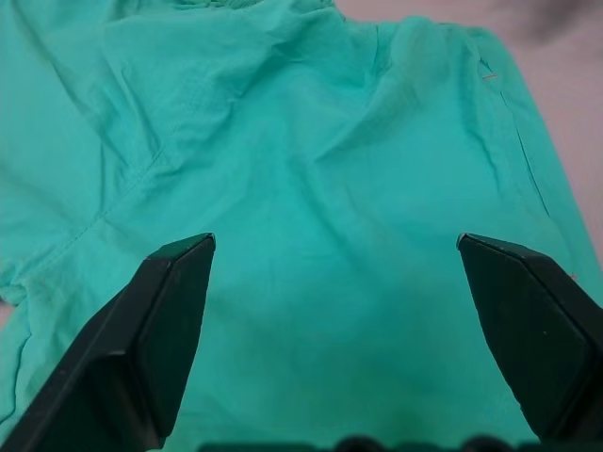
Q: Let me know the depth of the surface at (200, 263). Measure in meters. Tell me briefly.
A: The surface at (200, 263) is at a depth of 0.09 m.
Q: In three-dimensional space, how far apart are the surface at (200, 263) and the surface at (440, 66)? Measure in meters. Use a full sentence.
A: The distance separating the surface at (200, 263) and the surface at (440, 66) is roughly 0.21 m.
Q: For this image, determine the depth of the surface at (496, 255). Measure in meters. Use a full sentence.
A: The distance between the lens and the surface at (496, 255) is 0.09 m.
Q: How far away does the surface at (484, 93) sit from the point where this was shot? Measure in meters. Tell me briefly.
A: The depth of the surface at (484, 93) is 0.23 m.
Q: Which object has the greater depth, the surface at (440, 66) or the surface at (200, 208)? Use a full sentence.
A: Out of the surface at (440, 66) and the surface at (200, 208), the one further from the camera is the surface at (440, 66).
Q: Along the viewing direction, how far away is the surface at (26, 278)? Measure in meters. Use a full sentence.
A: From where the picture was taken, the surface at (26, 278) is about 0.16 m away.
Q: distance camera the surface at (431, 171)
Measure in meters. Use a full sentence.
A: From the lens, the surface at (431, 171) is about 0.20 m away.
